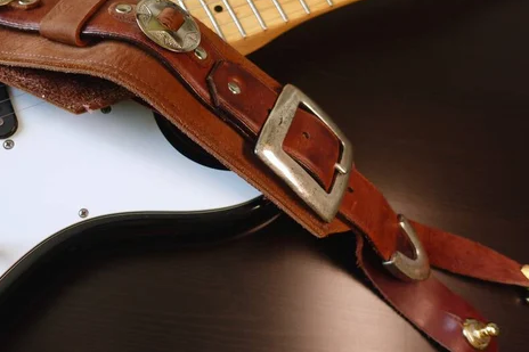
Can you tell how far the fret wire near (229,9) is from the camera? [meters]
Maybe 0.525 meters.

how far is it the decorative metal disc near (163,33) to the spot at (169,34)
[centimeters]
About 0.4 centimeters.

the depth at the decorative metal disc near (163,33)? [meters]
The decorative metal disc near (163,33) sits about 0.423 meters away.

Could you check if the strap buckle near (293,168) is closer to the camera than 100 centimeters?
Yes

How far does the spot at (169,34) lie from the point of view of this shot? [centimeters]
Its depth is about 42.4 centimeters.

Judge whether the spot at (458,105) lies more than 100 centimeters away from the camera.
No

